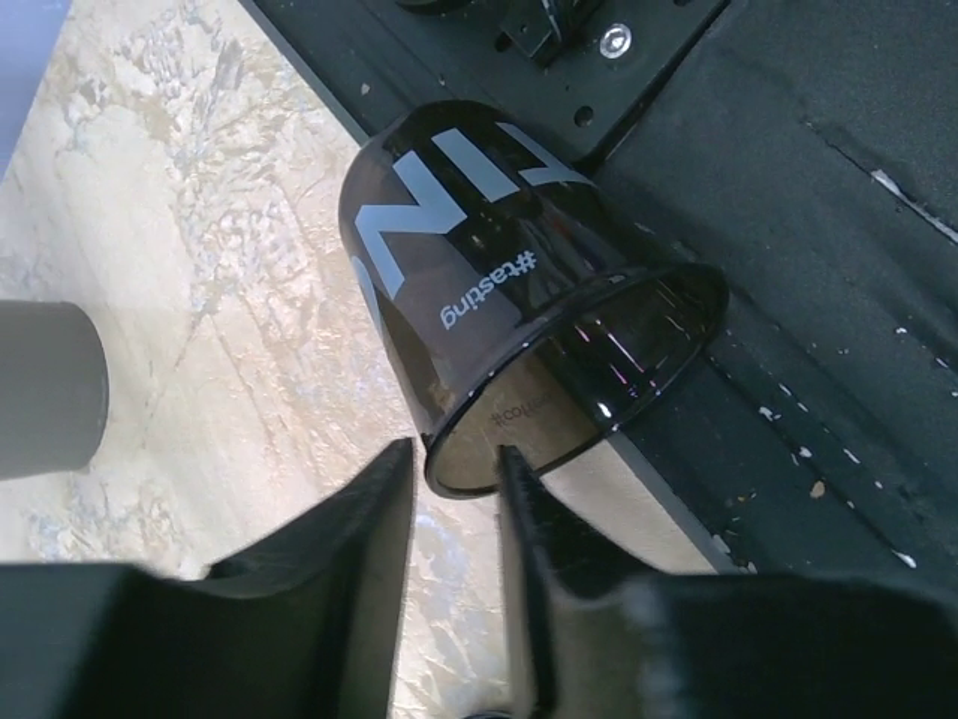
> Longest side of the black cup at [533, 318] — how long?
107 mm
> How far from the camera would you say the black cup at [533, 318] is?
115 mm
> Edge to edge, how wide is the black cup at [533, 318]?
68 mm
